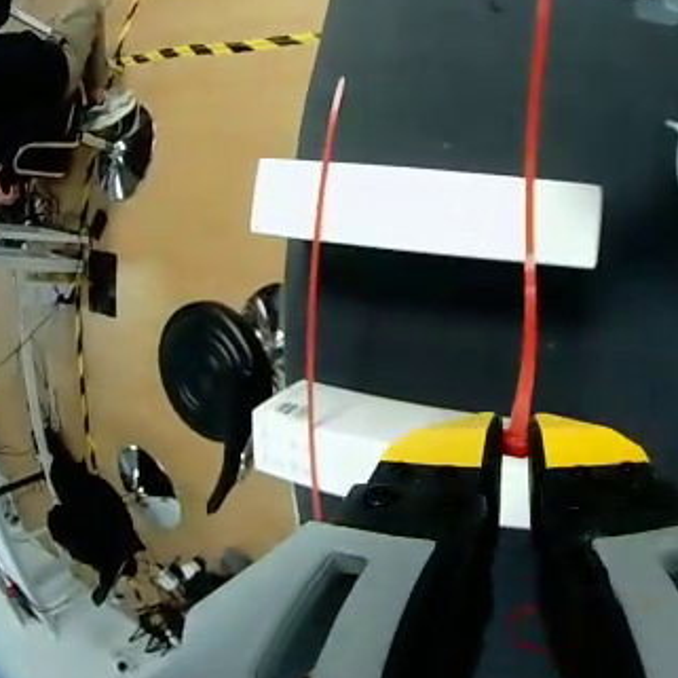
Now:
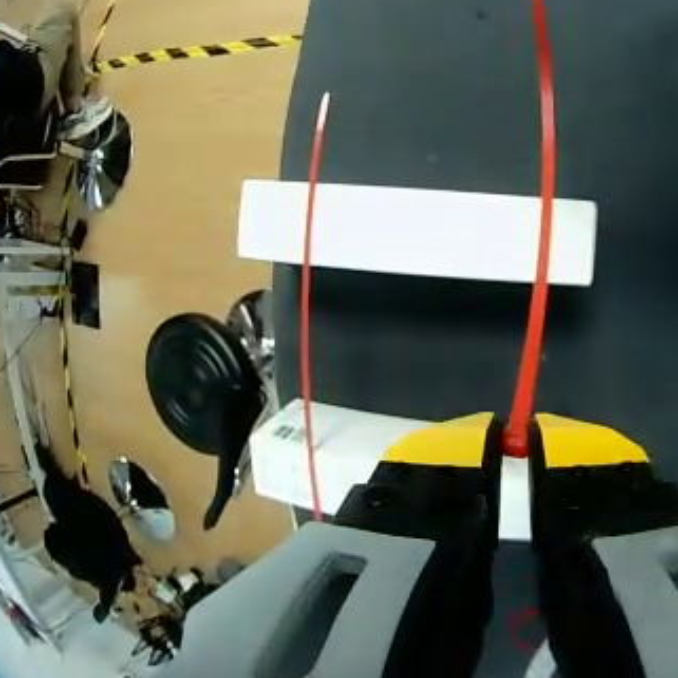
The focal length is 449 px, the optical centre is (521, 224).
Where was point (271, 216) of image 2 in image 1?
[283, 193]
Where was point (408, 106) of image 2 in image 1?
[423, 96]
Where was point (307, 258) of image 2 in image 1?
[317, 234]
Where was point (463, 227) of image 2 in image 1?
[470, 208]
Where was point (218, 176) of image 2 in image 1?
[238, 170]
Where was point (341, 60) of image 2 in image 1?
[358, 52]
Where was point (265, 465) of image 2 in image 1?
[265, 440]
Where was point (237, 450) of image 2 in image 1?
[244, 436]
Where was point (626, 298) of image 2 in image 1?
[633, 295]
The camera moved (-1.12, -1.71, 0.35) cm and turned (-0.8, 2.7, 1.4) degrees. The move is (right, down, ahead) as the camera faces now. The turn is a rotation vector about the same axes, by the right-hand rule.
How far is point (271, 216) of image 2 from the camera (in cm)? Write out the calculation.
Same point in image 1: (283, 193)
Lens distortion: too large to triangulate
Estimated depth ≈ 30.7 cm
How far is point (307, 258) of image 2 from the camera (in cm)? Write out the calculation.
Same point in image 1: (317, 234)
Lens distortion: too large to triangulate
Estimated depth ≈ 30.7 cm
